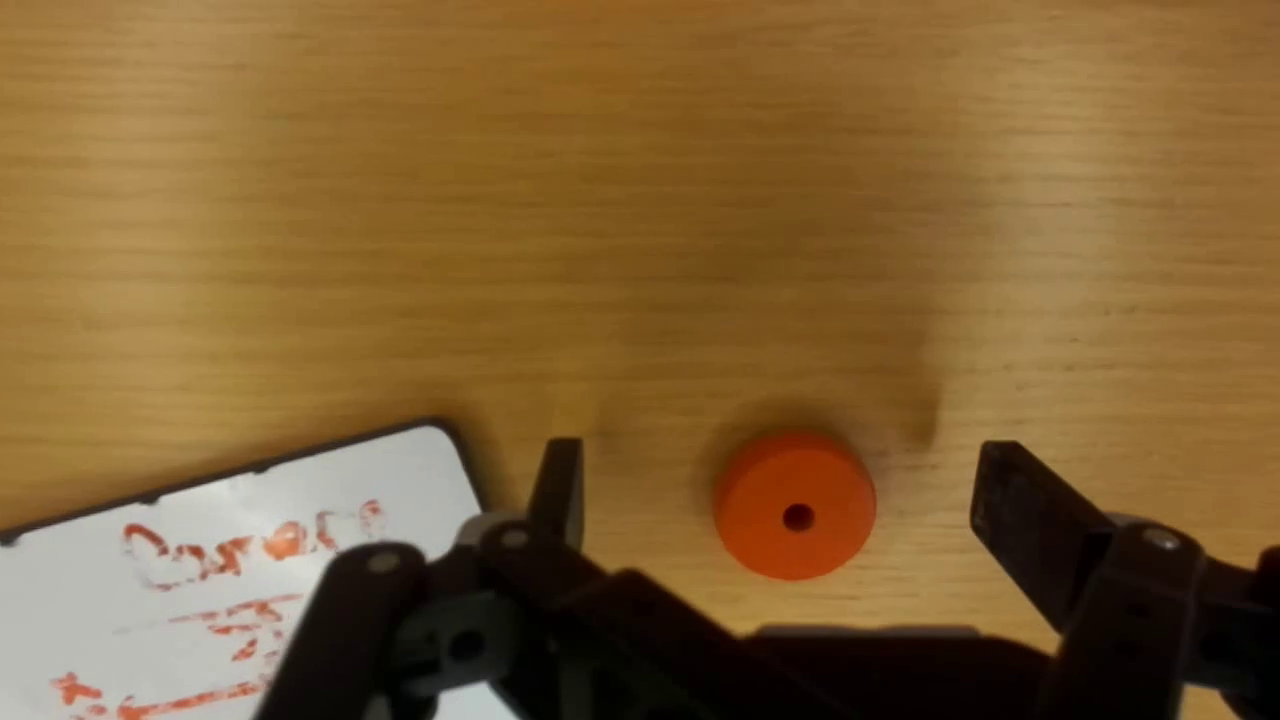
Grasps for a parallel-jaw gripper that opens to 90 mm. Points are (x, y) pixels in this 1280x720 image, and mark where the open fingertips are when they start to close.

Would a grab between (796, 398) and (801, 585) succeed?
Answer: Yes

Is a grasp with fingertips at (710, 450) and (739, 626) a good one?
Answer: No

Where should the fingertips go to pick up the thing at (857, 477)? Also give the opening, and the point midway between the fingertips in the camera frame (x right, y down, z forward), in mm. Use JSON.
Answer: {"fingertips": [[675, 542], [908, 450]], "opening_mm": 60, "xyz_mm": [35, 32, 176]}

